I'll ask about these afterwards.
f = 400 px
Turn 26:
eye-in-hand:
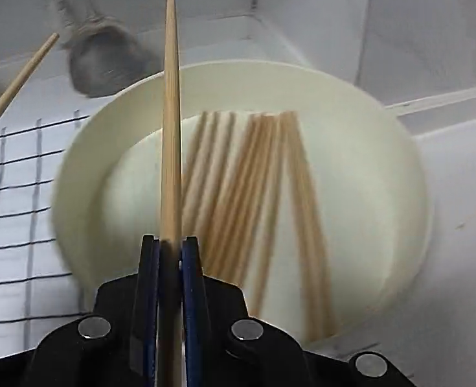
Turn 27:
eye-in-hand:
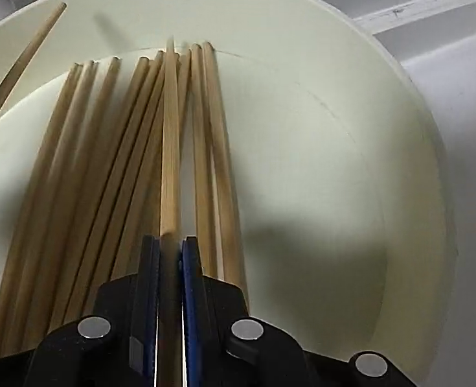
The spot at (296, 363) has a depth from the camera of 7.1 centimetres.
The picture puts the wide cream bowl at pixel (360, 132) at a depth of 19.7 centimetres.
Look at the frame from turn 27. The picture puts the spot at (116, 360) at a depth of 7.1 centimetres.
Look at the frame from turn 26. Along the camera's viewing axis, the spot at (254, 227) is 32.2 centimetres out.
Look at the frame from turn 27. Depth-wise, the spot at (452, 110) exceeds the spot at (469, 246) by 4.3 centimetres.
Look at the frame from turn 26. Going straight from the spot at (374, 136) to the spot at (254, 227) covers 14.2 centimetres.
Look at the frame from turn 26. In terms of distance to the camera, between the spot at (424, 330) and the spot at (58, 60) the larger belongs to the spot at (58, 60).
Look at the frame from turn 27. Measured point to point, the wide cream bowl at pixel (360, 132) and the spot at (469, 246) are 9.4 centimetres apart.
